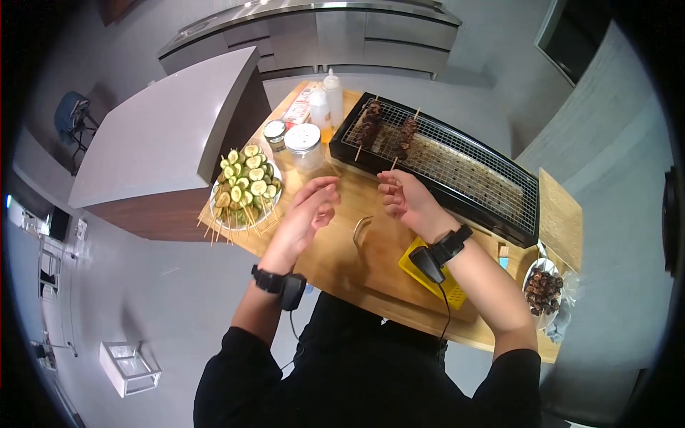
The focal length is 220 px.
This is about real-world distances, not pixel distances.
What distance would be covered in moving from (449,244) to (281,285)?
0.288 meters

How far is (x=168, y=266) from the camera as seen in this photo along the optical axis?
102.2 cm

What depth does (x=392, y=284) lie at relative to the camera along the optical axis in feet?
1.449

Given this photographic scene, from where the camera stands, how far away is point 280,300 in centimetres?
36.5

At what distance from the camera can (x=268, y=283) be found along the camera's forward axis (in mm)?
357

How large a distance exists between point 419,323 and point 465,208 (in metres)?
0.303

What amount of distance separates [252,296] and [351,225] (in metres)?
0.266

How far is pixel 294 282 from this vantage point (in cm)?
35.4

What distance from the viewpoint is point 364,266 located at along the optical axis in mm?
462

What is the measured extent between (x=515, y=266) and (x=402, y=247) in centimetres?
35.2

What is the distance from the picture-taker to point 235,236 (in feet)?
1.507

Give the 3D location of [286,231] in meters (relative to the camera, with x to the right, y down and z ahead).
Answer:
(-0.098, 0.016, 0.362)

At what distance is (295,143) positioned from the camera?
46.7 cm

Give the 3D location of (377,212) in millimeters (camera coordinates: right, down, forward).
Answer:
(75, -22, 497)

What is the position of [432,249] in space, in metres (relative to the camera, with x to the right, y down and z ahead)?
(0.145, 0.045, 0.342)

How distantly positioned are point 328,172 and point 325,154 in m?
0.055

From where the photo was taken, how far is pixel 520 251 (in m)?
0.471

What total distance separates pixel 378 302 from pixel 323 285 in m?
0.124
